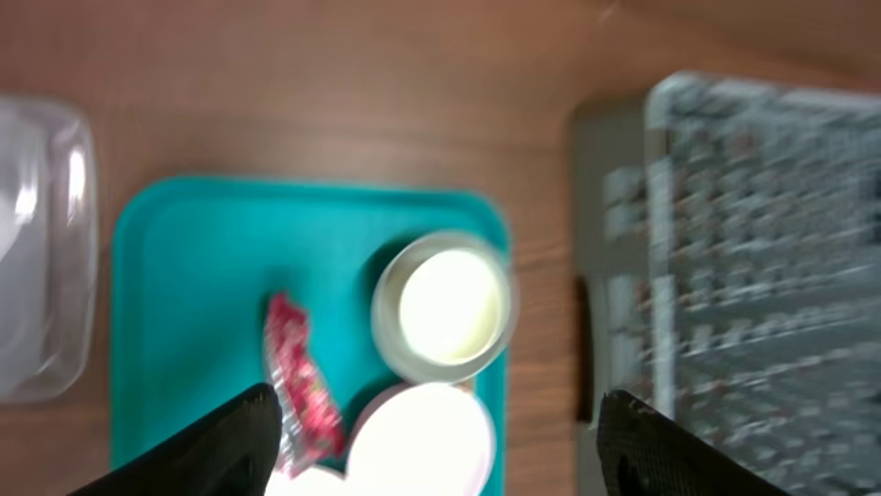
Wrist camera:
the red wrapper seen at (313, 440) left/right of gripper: Left.
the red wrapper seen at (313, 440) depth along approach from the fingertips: 16.7 centimeters.
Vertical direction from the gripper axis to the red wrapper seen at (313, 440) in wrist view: Down.
